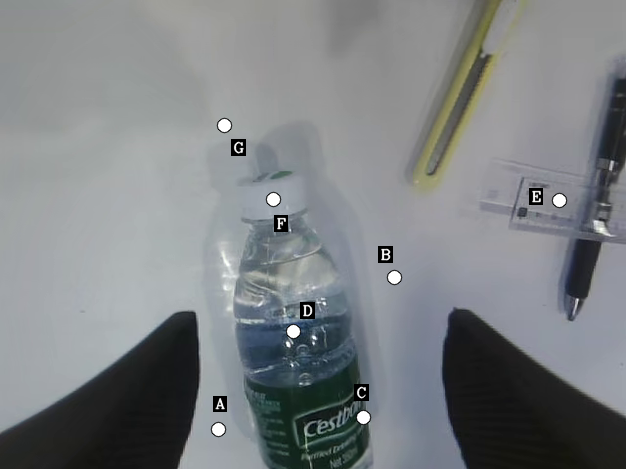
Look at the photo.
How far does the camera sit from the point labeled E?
The point labeled E sits about 27 cm away.
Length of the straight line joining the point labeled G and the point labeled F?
Straight line: 6 cm.
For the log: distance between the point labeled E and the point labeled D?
The distance is about 17 cm.
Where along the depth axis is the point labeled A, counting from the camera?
About 30 cm from the camera.
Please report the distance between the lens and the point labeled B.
It's 28 cm away.
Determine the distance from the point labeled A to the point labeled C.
About 10 cm, straight-line.
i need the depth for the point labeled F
22 cm.
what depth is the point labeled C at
Looks like 25 cm.
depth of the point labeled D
The camera is 23 cm from the point labeled D.
